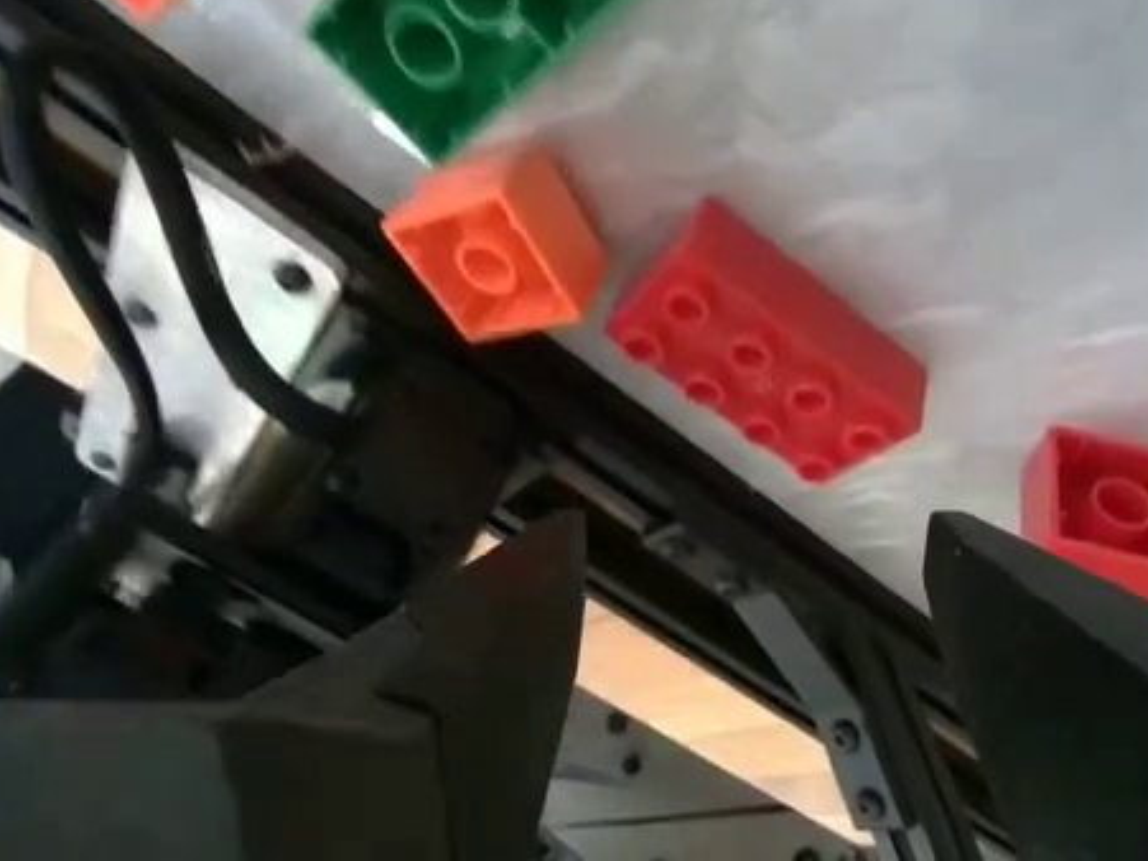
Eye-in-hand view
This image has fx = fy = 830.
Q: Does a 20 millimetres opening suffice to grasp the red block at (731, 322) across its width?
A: no
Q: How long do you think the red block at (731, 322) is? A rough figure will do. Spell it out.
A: sixty-three millimetres
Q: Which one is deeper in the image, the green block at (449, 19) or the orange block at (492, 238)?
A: the orange block
